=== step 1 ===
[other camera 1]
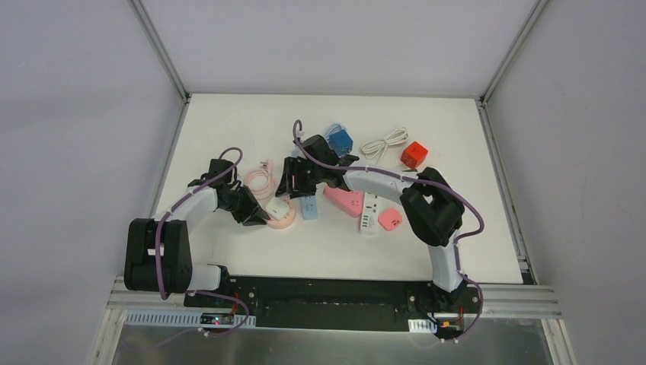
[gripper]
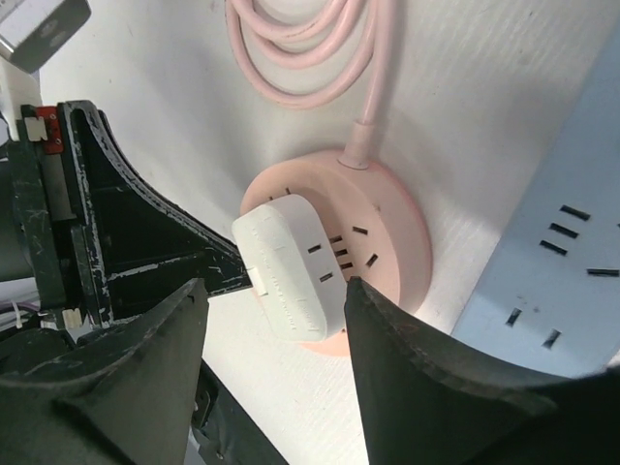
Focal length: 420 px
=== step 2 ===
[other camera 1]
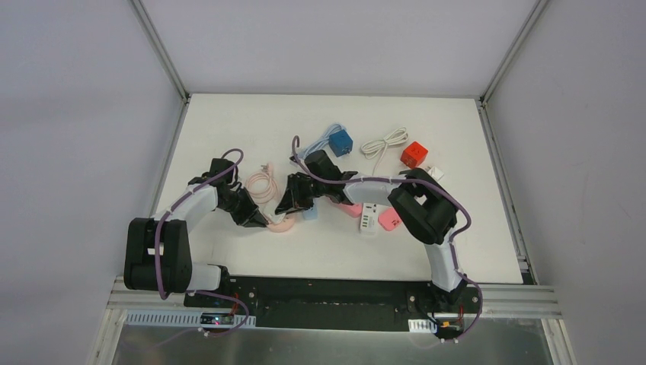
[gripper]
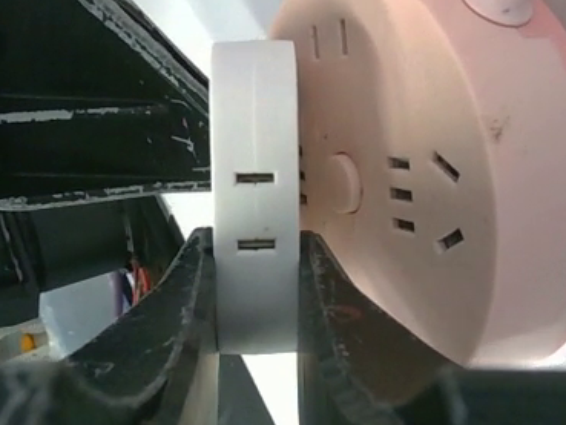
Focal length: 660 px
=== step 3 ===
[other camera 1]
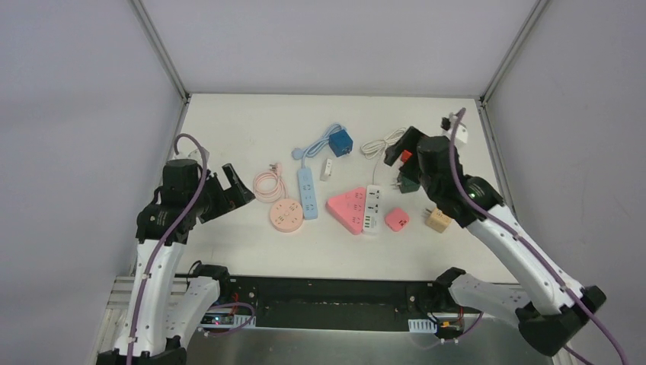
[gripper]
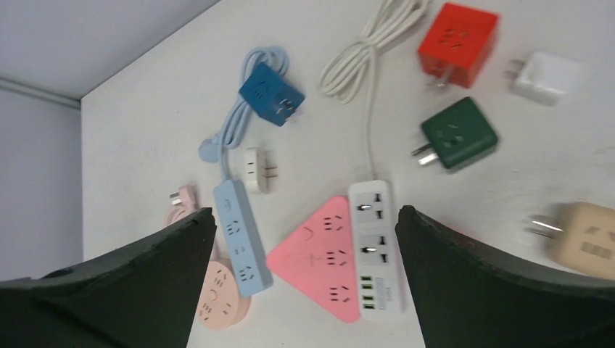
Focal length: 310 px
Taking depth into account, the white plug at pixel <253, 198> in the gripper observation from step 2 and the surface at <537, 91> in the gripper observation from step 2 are 5 centimeters apart.
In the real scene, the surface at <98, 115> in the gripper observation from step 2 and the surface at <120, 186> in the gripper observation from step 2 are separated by 2 centimeters, point to point.
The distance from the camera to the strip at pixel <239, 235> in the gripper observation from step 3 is 46 centimeters.
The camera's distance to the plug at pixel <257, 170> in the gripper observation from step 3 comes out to 46 centimeters.
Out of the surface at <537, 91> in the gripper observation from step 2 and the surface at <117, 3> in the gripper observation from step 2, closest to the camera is the surface at <537, 91> in the gripper observation from step 2.
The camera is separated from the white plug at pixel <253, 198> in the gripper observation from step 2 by 13 centimeters.
